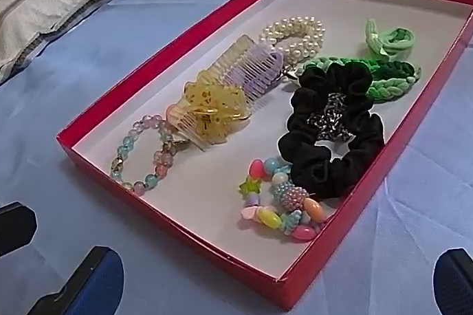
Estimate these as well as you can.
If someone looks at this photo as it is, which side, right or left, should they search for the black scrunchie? Right.
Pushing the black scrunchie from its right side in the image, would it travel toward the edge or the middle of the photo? The middle.
